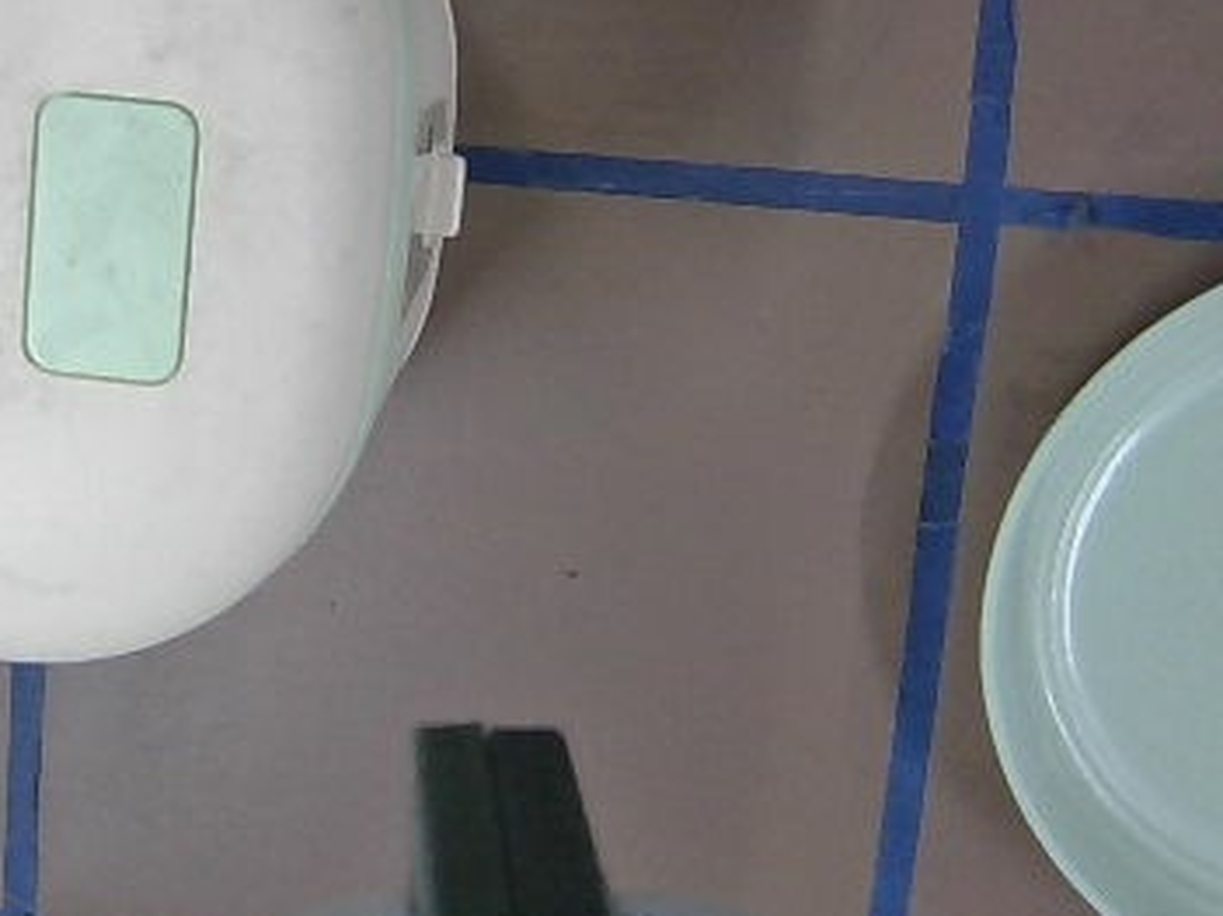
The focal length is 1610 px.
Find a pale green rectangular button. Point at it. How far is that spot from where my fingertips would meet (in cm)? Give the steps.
Where the fingertips would meet: at (488, 839), depth ≈ 16.0 cm
Pale green rectangular button: at (116, 158), depth ≈ 25.0 cm
Forward = object depth − fingertip depth = 25.0 − 16.0 = 9.0 cm
Right of the fingertips ≈ -5.2 cm
Down from the fingertips ≈ -7.2 cm
Total distance = √(forward² + right² + down²) = √(9.0² + (-5.2)² + (-7.2)²) = 12.6 cm
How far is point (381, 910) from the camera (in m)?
0.467
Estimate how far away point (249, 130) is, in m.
0.250
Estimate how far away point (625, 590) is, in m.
0.440
